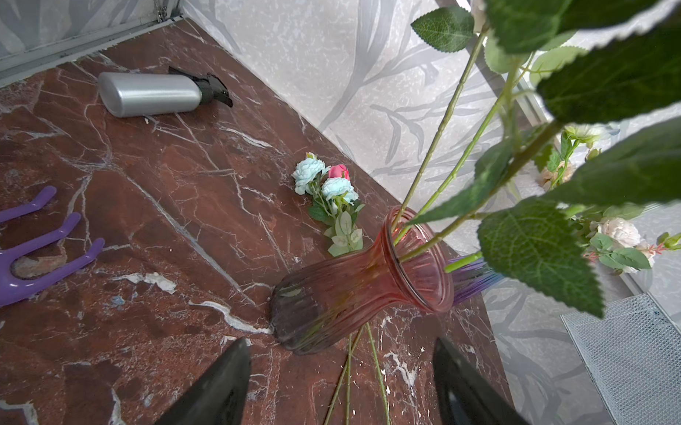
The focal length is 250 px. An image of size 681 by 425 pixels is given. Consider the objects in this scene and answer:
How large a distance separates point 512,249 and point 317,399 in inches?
12.98

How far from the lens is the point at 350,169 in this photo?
0.66m

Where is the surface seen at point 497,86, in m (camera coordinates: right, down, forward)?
(0.367, -0.276, 0.575)

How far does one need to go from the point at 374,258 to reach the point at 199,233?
0.767 feet

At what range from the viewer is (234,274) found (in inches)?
12.94

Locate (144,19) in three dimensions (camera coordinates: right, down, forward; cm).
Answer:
(-38.9, -35.7, 48.8)

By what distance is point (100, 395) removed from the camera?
0.677 feet

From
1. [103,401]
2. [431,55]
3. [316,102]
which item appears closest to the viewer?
[103,401]

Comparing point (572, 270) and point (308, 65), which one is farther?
point (308, 65)

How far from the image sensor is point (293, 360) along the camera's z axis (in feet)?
1.08

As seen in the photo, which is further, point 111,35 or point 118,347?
point 111,35

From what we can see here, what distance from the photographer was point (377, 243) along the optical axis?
229 mm

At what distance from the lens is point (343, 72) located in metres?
0.59

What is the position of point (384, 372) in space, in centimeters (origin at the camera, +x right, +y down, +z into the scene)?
(7.5, 25.5, 42.2)

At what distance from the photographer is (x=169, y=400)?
0.762 ft

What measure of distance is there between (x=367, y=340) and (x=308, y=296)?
0.677ft

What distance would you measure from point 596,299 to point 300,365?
1.083ft

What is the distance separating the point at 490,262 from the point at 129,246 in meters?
0.33

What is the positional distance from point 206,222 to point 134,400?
7.24 inches

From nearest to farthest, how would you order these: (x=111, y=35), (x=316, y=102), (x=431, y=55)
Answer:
(x=111, y=35), (x=431, y=55), (x=316, y=102)

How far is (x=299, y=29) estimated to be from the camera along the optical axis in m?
0.54

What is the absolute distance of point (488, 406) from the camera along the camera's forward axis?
6.2 centimetres

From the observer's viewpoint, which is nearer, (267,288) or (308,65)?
(267,288)
